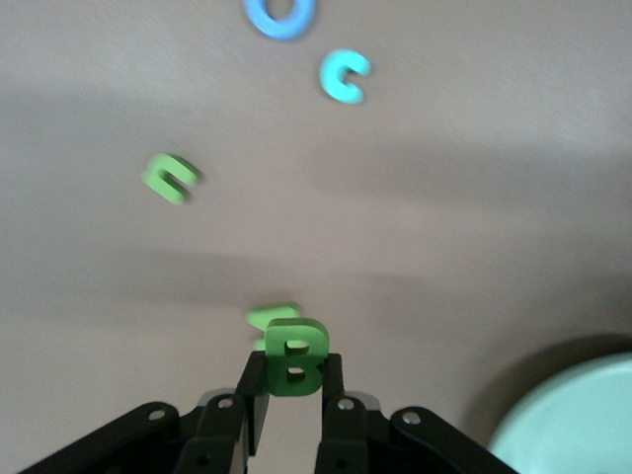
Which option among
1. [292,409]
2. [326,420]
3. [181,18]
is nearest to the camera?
[326,420]

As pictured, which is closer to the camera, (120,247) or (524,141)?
(524,141)

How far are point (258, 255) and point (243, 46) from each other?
0.119 m

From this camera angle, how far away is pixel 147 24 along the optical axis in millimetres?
203

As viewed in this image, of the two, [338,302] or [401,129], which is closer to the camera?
[401,129]

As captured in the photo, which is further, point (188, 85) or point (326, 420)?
point (188, 85)

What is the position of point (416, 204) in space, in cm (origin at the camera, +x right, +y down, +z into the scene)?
(5.8, -2.1, 22.7)

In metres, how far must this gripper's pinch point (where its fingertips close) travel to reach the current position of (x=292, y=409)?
0.126

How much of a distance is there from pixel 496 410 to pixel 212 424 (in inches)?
9.25

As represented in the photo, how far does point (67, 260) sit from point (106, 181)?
0.203ft

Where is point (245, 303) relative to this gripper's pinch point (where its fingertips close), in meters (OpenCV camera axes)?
(-0.038, -0.021, 0.086)

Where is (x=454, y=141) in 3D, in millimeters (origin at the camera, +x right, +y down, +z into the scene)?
(77, -56, 215)

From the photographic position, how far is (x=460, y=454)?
3.71 inches

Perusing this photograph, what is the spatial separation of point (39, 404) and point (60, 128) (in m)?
0.205

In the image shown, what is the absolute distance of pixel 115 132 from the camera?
220 millimetres

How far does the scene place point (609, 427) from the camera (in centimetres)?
26.4

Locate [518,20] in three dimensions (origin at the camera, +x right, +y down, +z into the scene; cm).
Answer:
(10.3, -11.4, 19.6)

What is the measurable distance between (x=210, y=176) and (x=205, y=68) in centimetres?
5.9

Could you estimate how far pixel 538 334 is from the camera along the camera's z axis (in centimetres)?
24.9

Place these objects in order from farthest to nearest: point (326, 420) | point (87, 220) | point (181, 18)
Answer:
point (87, 220)
point (181, 18)
point (326, 420)

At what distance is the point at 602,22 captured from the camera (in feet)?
0.640

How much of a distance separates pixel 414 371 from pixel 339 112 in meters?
0.177

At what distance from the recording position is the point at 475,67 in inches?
8.01

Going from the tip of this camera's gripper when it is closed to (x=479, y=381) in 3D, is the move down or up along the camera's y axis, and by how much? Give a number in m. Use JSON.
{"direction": "down", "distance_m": 0.035}

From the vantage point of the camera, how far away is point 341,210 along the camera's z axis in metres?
0.230

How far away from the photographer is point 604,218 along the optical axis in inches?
8.87

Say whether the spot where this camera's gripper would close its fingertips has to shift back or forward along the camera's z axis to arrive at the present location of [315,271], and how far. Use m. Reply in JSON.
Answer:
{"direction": "forward", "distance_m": 0.078}
